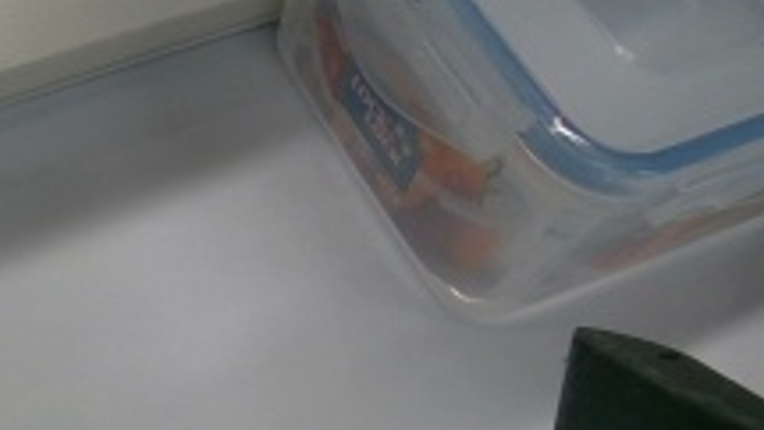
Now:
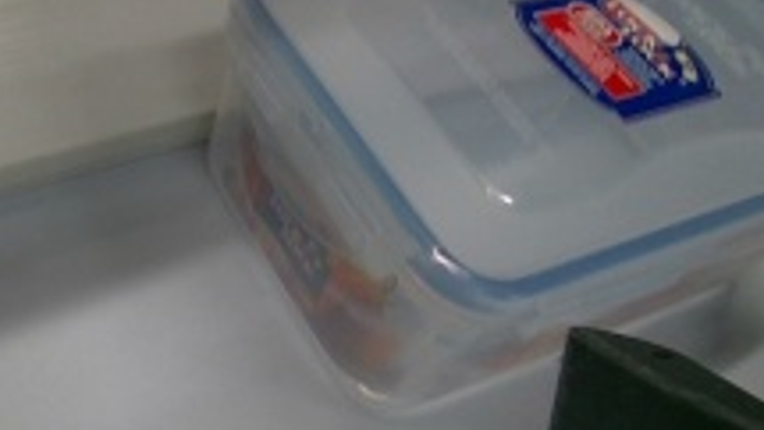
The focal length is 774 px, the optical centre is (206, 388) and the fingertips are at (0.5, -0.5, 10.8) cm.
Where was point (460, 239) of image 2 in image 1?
[584, 106]
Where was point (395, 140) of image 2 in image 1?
out of view
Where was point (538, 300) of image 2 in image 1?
[676, 177]
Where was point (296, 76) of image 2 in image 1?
out of view
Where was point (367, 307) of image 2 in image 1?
[465, 197]
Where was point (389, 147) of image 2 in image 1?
[498, 2]
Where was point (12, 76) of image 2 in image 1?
out of view
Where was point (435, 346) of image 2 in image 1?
[545, 239]
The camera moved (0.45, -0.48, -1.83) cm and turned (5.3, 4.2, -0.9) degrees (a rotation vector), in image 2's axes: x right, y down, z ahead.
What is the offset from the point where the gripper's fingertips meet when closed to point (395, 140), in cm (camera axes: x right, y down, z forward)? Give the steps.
Match in image 1: out of view, so can't triangulate
Depth ≈ 18.2 cm
Right of the camera = (x - centre x) * depth / focal length = (395 - 206) * 18.2 / 774 = 4.4 cm
Down from the camera = (y - centre y) * depth / focal length = (140 - 388) * 18.2 / 774 = -5.8 cm
From the fingertips = (right, down, depth) - fingertips = (4.4, -5.8, 18.2) - (0.5, -0.5, 10.8) = (3.9, -5.3, 7.4) cm
Between the fingers? no
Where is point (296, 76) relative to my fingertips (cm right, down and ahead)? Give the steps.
Match in image 1: out of view, so can't triangulate
Depth ≈ 18.7 cm
Right of the camera = (x - centre x) * depth / focal length = (296 - 206) * 18.7 / 774 = 2.2 cm
Down from the camera = (y - centre y) * depth / focal length = (76 - 388) * 18.7 / 774 = -7.5 cm
From the fingertips = (right, down, depth) - fingertips = (2.2, -7.5, 18.7) - (0.5, -0.5, 10.8) = (1.7, -7.0, 7.9) cm
Between the fingers? no
